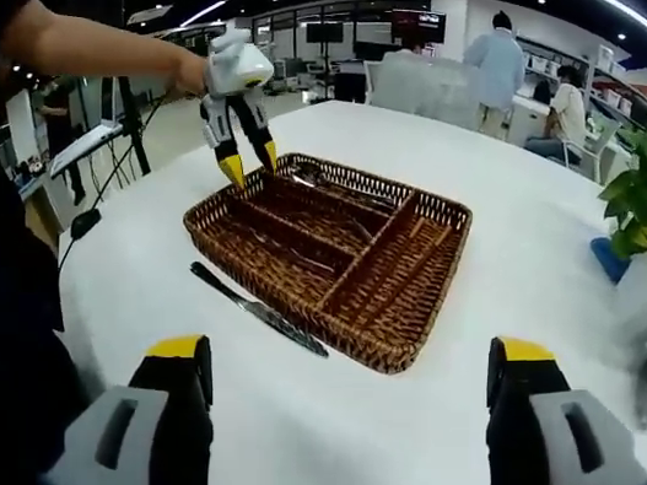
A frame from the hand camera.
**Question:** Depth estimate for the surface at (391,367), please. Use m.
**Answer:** About 0.212 metres

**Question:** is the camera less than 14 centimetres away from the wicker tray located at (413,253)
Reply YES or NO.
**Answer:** NO

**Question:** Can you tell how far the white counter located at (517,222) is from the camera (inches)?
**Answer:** About 14.7 inches

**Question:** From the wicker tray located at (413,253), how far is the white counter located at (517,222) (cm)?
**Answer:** About 24.0 centimetres

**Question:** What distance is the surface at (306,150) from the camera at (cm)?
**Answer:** About 61.0 centimetres

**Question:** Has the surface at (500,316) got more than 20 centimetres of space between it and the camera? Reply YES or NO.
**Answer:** YES

